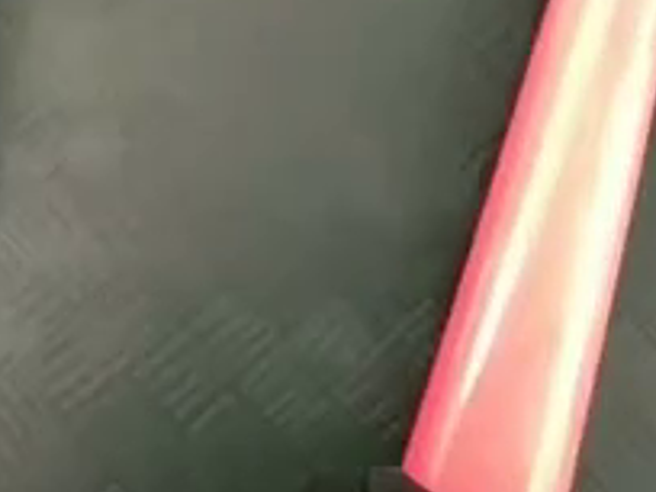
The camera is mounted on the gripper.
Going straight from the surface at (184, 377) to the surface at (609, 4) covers 2.5 in.
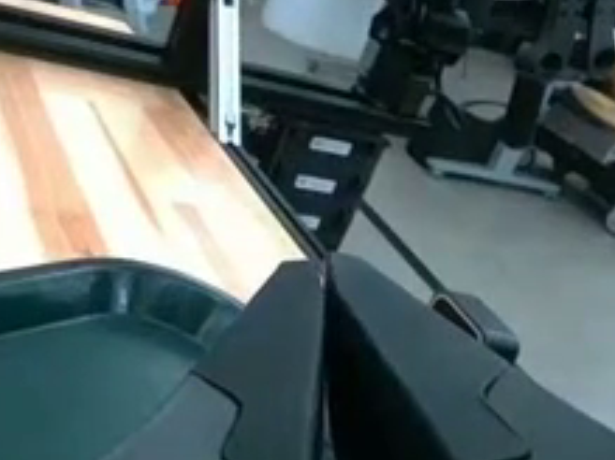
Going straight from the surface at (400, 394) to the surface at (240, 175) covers 24.0 in.
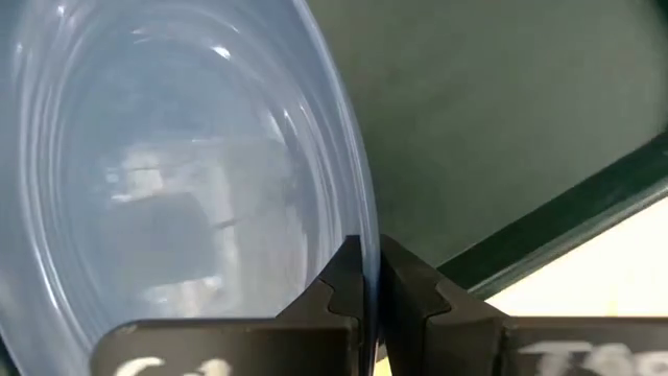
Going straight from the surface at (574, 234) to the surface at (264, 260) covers 6.5 in.
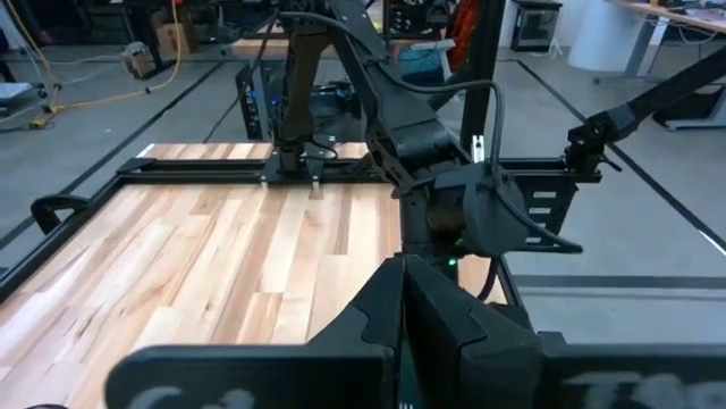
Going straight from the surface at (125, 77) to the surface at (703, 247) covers 211.5 in.
